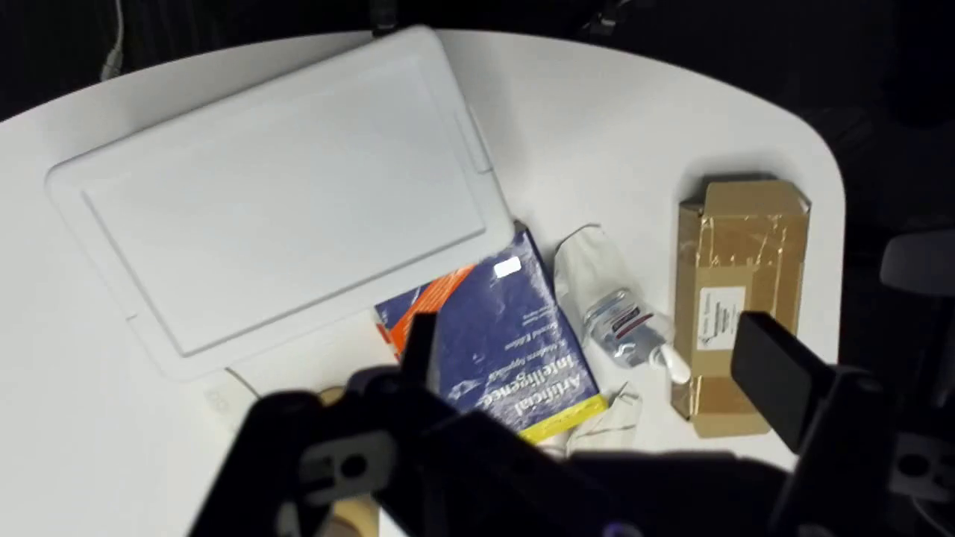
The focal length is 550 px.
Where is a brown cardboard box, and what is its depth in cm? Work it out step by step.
Location: (741, 228)
Endpoints: (726, 435), (746, 176)
Apparent size = √((746 − 726)² + (435 − 176)²) = 260 px
Real size ≈ 31.5 cm
Distance from the camera = focal length × real size / apparent size = 550 × 31.5 / 260 = 66.6 cm
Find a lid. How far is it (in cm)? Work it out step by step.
Location: (300, 200)
Endpoints: (105, 280), (476, 130)
Apparent size = √((476 − 105)² + (280 − 130)²) = 400 px
Real size ≈ 33.0 cm
Distance from the camera = focal length × real size / apparent size = 550 × 33.0 / 400 = 45.4 cm
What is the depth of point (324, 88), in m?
0.44
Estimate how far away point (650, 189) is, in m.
0.64
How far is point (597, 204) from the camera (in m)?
0.63
